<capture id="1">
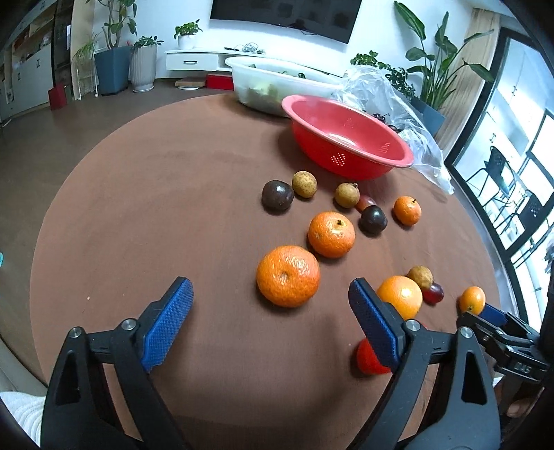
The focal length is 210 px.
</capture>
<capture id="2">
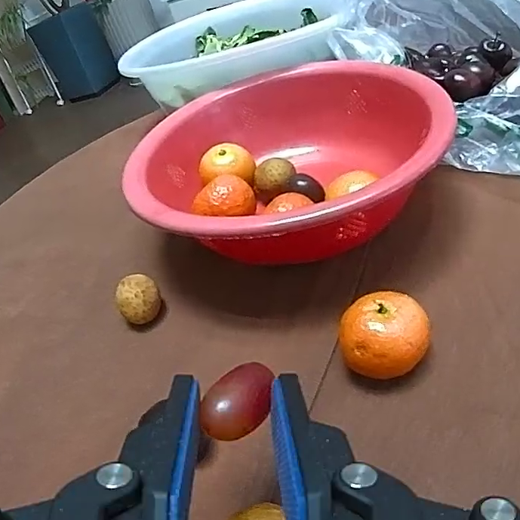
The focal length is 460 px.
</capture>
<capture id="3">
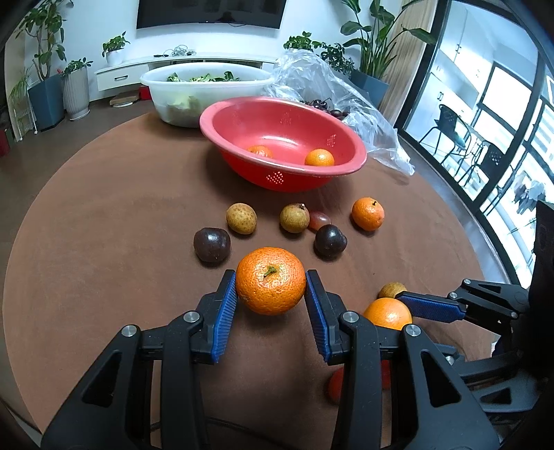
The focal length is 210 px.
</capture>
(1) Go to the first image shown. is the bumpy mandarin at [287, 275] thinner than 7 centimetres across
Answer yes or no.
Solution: Yes.
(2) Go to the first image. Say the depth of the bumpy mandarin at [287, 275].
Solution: Looking through the camera, the bumpy mandarin at [287, 275] is about 12.2 centimetres away.
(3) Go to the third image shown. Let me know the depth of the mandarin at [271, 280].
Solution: From the lens, the mandarin at [271, 280] is about 10.4 centimetres away.
